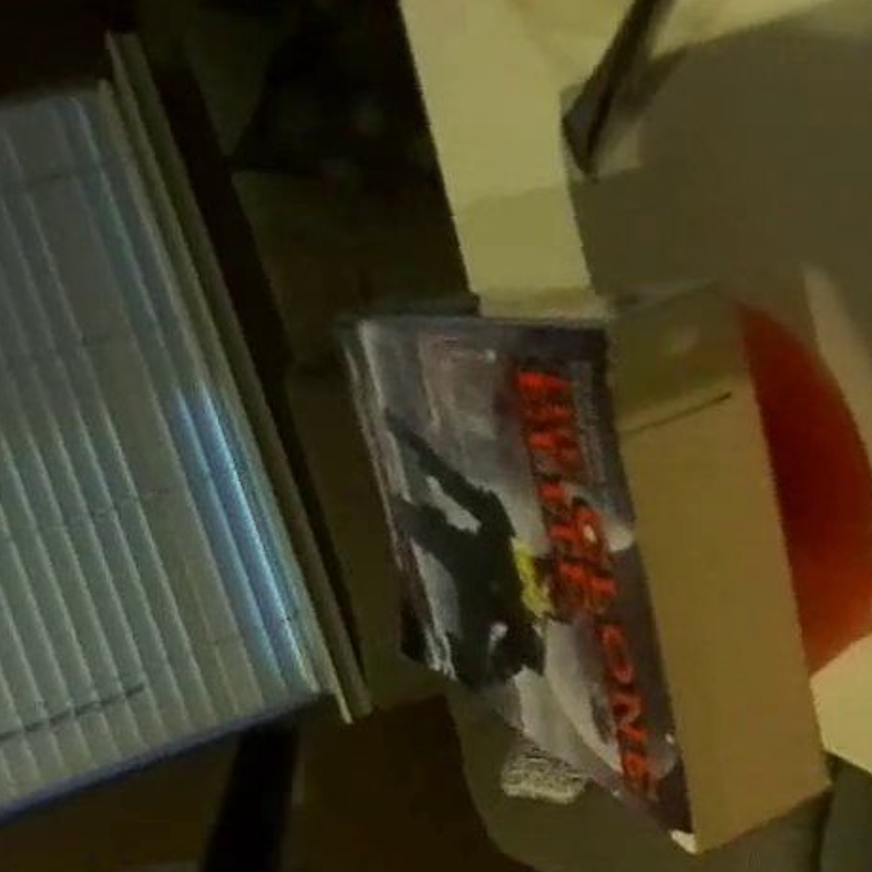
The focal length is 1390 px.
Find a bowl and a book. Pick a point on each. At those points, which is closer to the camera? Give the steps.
Bowl: pixel (823, 499), depth ≈ 31.7 cm
Book: pixel (592, 567), depth ≈ 28.3 cm
Comparison: 28.3 < 31.7
Closer: book
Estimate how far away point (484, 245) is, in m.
0.475
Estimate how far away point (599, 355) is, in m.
0.253
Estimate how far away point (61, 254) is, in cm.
243.5
